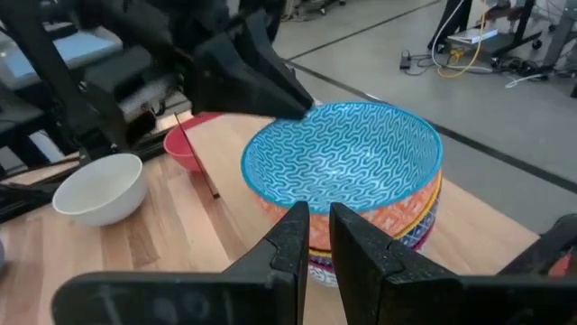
[INFO] point <366, 175> distance from lens: 21 centimetres
[INFO] camera range to the pink patterned bowl located at <410, 221>: 15 centimetres
[INFO] farther one between point <265, 44> and point <364, 78>: point <364, 78>
[INFO] point <459, 160> depth from viewpoint: 171 centimetres
